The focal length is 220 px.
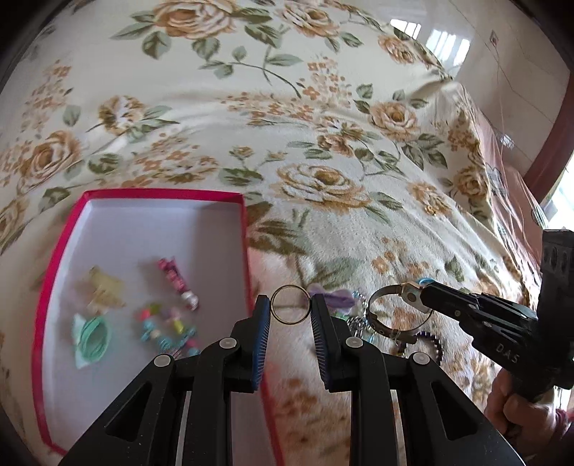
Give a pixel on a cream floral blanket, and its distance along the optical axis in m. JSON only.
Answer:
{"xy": [323, 143], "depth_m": 0.406}

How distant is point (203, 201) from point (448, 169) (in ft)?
2.210

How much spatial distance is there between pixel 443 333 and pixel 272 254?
235mm

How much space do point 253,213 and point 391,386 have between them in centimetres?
23.9

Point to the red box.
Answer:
(77, 219)

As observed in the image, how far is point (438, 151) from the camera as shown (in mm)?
523

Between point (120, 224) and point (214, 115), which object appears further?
point (214, 115)

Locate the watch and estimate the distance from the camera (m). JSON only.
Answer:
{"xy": [395, 315], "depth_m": 0.222}

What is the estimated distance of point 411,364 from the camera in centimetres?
6.2

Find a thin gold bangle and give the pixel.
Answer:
(290, 304)

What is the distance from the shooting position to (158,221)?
0.217m

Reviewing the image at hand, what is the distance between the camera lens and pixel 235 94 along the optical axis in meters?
0.359

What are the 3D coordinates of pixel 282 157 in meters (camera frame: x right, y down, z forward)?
(-0.013, -0.144, 0.342)

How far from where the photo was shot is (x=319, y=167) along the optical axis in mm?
350

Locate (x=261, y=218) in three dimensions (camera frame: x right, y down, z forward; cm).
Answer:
(-3.5, -3.3, 26.6)

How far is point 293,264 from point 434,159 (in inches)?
23.18

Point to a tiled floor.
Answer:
(502, 54)

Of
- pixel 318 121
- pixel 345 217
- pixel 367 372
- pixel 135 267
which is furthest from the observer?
pixel 318 121

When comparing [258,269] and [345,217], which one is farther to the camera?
[345,217]

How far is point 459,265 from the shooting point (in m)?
0.301

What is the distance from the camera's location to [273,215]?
0.889 feet

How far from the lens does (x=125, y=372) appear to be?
4.73 inches
